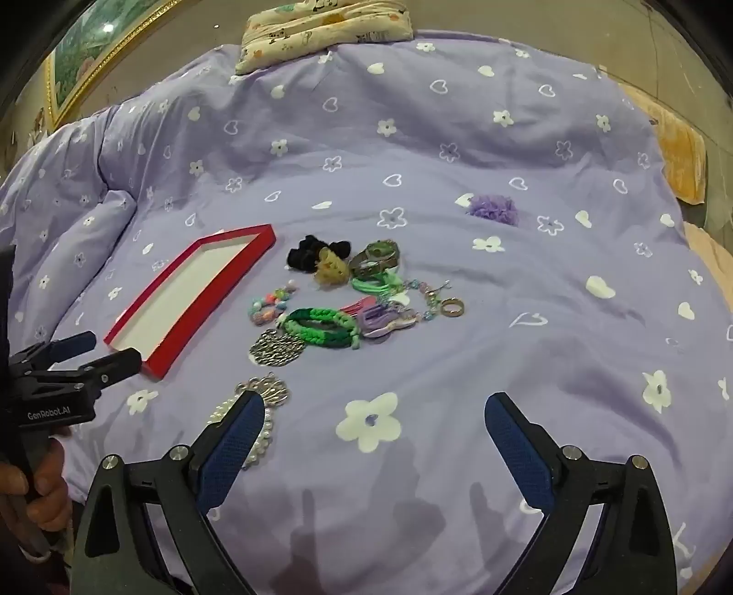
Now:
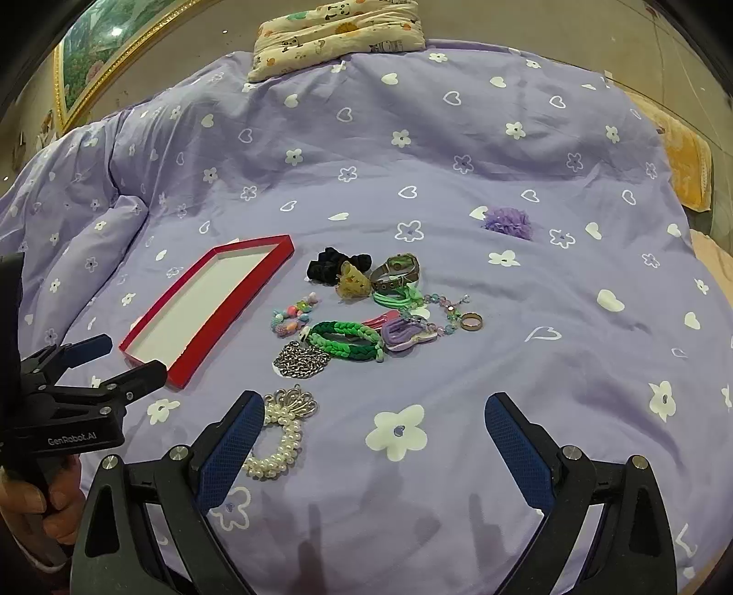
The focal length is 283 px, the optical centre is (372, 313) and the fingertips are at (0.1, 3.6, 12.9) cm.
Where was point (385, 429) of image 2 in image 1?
[356, 418]
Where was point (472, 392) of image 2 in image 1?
[451, 379]
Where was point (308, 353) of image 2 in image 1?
[283, 341]
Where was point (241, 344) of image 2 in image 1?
[219, 333]
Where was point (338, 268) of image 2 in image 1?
[317, 255]
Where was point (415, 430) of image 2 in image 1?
[388, 420]
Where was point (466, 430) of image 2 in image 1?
[445, 419]
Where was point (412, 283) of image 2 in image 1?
[391, 268]
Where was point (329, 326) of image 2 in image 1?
[305, 313]
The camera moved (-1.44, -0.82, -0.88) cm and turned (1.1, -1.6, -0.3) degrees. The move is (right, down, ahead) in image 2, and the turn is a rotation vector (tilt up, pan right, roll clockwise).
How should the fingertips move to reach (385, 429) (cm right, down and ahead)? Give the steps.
In image 1: (356, 418)
Lens distortion: small
Corrected for the turn = (356, 418) rotated by (-1.1, 1.6, 0.3) degrees = (363, 424)
Disparity in x = 363 - 385 = -22 px
Pixels from centre = 363 - 372 = -9 px
Depth = (focal length * move right - pixels from centre * move ahead) / disparity = (283 * (-1.44) - (-9) * (-0.88)) / (-22) = (-407.52 - 7.92) / (-22) = -415.44 / (-22) = 18.9 cm
Right of the camera ≈ 0.9 cm
Down from the camera ≈ 8.3 cm
From the fingertips = (right, down, depth) - fingertips = (0.9, 8.3, 18.9) - (0.1, 3.6, 12.9) = (0.8, 4.7, 6.0) cm
Would the fingertips close on that exact spot? no
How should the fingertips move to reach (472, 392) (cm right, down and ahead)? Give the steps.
In image 1: (451, 379)
Lens distortion: too large to triangulate
Depth by eye ≈ 19.8 cm
Right of the camera ≈ 7.5 cm
Down from the camera ≈ 5.9 cm
From the fingertips = (right, down, depth) - fingertips = (7.5, 5.9, 19.8) - (0.1, 3.6, 12.9) = (7.4, 2.3, 6.9) cm
Would the fingertips close on that exact spot? no
